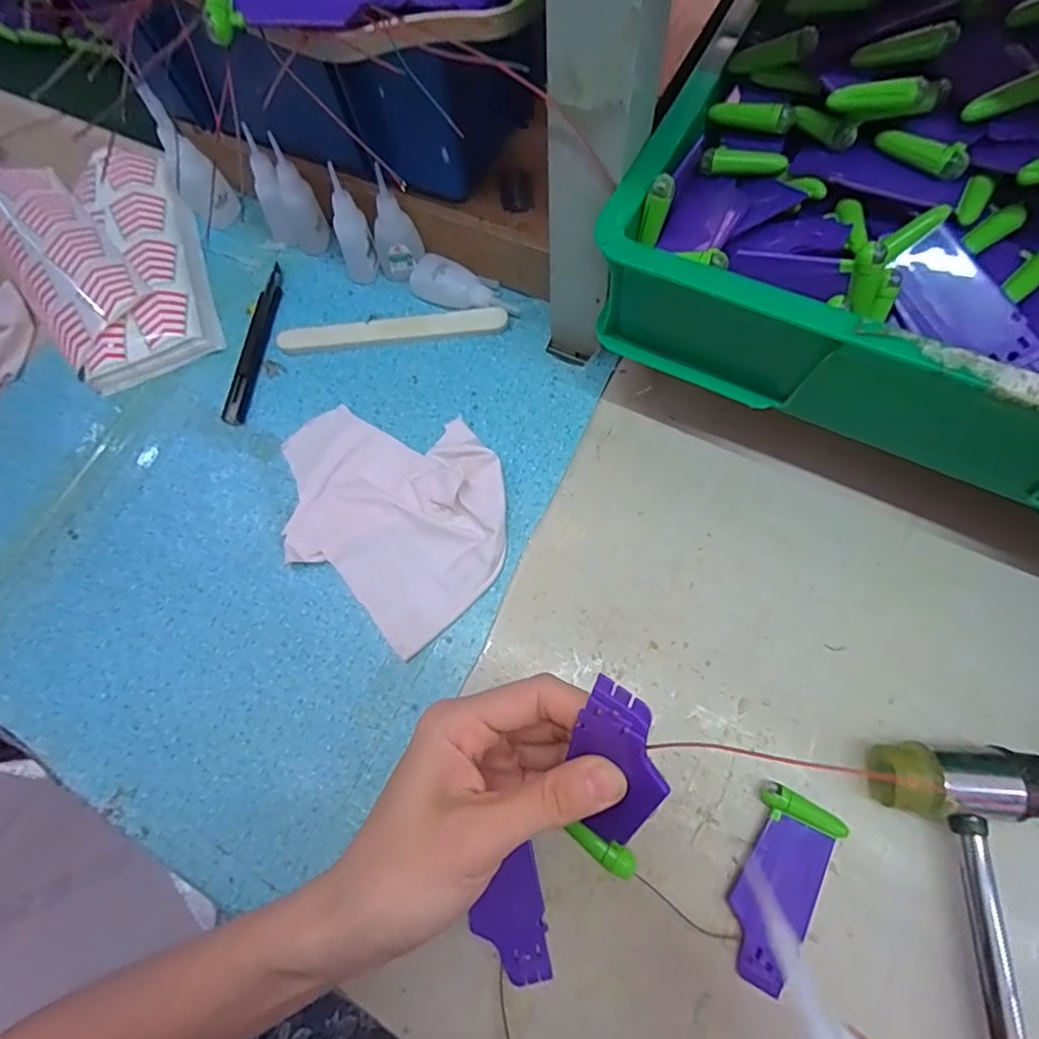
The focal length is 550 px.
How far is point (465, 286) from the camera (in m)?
0.414
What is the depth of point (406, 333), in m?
0.418
